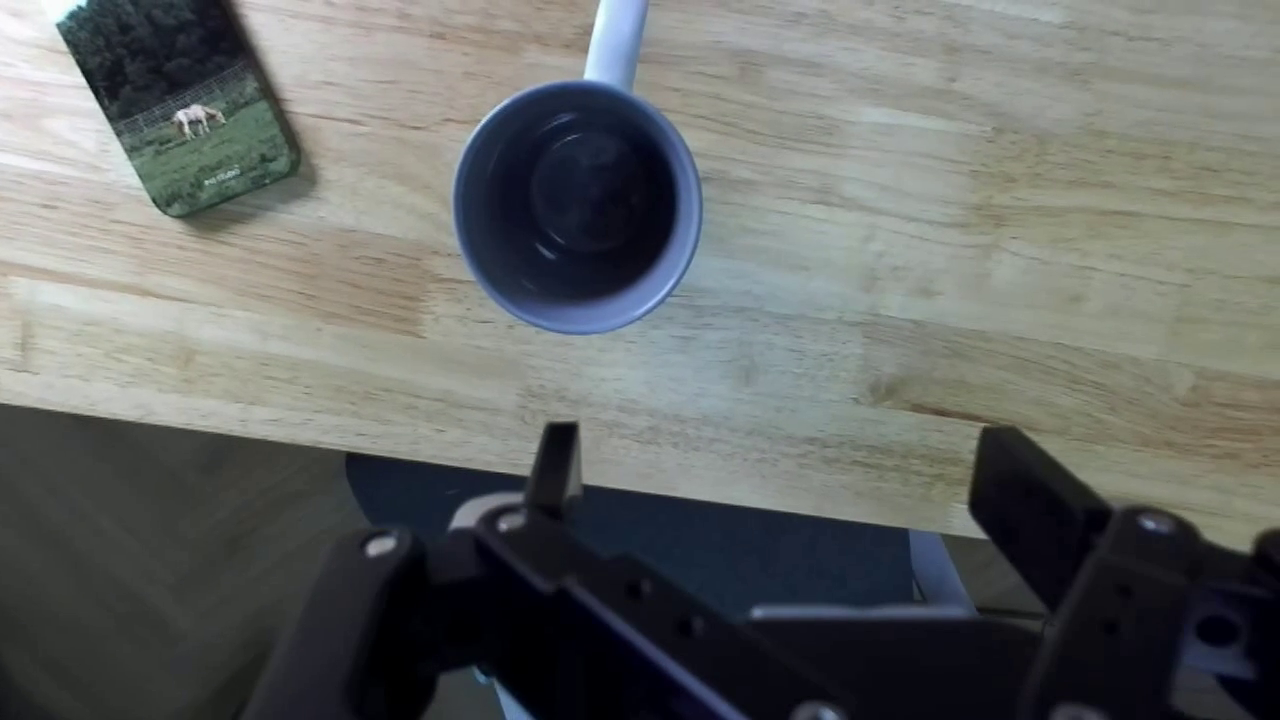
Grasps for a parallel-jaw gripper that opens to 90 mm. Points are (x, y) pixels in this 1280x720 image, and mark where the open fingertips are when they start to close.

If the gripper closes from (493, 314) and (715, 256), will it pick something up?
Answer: Yes

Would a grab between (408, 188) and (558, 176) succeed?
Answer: Yes

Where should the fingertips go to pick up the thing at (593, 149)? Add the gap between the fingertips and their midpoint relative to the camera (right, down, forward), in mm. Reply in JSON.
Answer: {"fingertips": [[501, 88], [707, 231]], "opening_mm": 90, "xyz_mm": [-13, -74, 269]}

